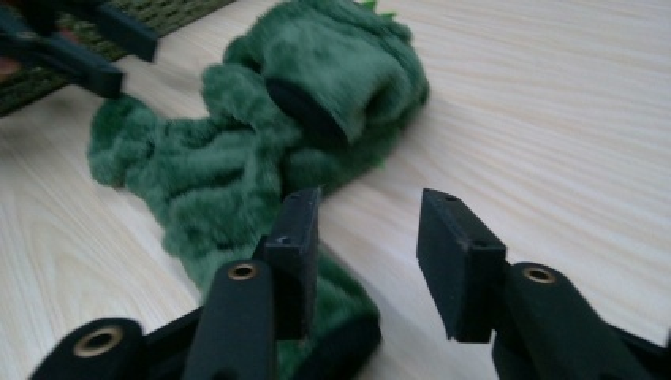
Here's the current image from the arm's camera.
Estimate the distance from the camera to the surface at (659, 238). Roughly is fine. Tell me briefly. I'd estimate 163 mm.
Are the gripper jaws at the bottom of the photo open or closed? The jaws are open.
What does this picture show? A fuzzy dark green plush item with black patches lies on a pale wood-grain surface, with black gripper jaws in front of it and another black gripper at the upper left.
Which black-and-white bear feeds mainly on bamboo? The giant panda feeds mainly on bamboo.
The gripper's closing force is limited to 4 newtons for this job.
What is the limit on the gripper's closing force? The closing force is limited to 4 newtons.
How far back from the lens is the surface at (117, 252)? Roughly is fine. Tell me briefly. 201 mm, roughly.
